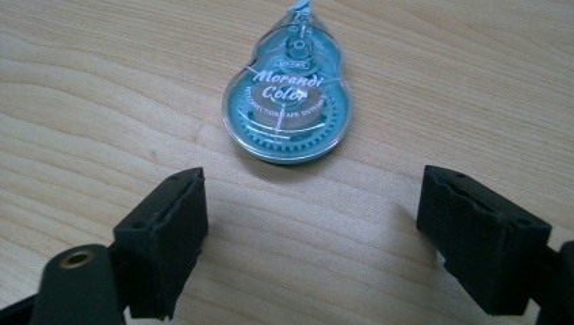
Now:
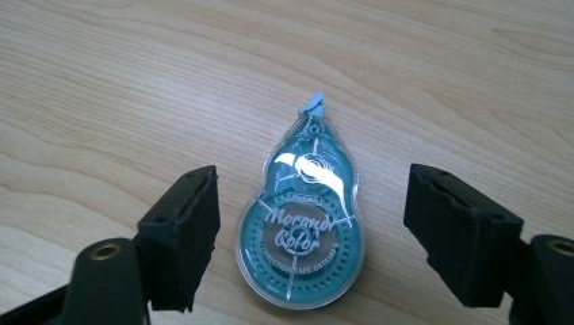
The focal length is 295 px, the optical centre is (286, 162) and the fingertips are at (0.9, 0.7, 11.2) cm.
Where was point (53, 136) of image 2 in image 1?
[42, 39]
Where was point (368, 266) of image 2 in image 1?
[357, 136]
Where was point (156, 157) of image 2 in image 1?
[146, 56]
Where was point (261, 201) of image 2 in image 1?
[250, 68]
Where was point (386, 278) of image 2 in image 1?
[375, 146]
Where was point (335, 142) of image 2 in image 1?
[322, 31]
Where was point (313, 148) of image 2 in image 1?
[301, 33]
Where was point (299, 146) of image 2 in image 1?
[287, 34]
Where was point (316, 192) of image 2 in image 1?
[303, 61]
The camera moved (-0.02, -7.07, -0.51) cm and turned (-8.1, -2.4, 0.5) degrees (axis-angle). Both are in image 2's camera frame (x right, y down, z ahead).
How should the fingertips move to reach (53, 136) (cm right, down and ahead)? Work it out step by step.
Same point in image 1: (42, 39)
Lens distortion: small
With the camera's turn undone = (42, 39) rotated by (8.1, 2.4, -0.5) degrees = (45, -6)
Shift in y = -6 − 136 = -142 px
Pixels from centre = -6 − 162 = -168 px
Depth = (focal length × move down − pixels from centre × move ahead) ÷ shift = (295 × (-7.07) − (-168) × (-0.51)) ÷ (-142) = (-2085.65 − 85.68) ÷ (-142) = -2171.33 ÷ (-142) = 15.3 cm
Right of the camera = (x − centre x) × depth ÷ focal length = (53 − 286) × 15.3 ÷ 295 = -12.1 cm
Down from the camera = (y − centre y) × depth ÷ focal length = (136 − 162) × 15.3 ÷ 295 = -1.3 cm
Offset = (right, down, depth) − fingertips = (-12.1, -1.3, 15.3) − (0.9, 0.7, 11.2) = (-13.0, -2.0, 4.1) cm
Would the fingertips close on that exact spot? no
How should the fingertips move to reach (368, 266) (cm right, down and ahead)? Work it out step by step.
Same point in image 1: (357, 136)
Lens distortion: small
With the camera's turn undone = (357, 136) rotated by (8.1, 2.4, -0.5) degrees = (372, 92)
Shift in y = 92 − 266 = -174 px
Pixels from centre = 92 − 162 = -70 px
Depth = (focal length × move down − pixels from centre × move ahead) ÷ shift = (295 × (-7.07) − (-70) × (-0.51)) ÷ (-174) = (-2085.65 − 35.7) ÷ (-174) = -2121.35 ÷ (-174) = 12.2 cm
Right of the camera = (x − centre x) × depth ÷ focal length = (368 − 286) × 12.2 ÷ 295 = 3.4 cm
Down from the camera = (y − centre y) × depth ÷ focal length = (266 − 162) × 12.2 ÷ 295 = 4.3 cm
Offset = (right, down, depth) − fingertips = (3.4, 4.3, 12.2) − (0.9, 0.7, 11.2) = (2.5, 3.6, 1.0) cm
Would the fingertips close on that exact spot? no
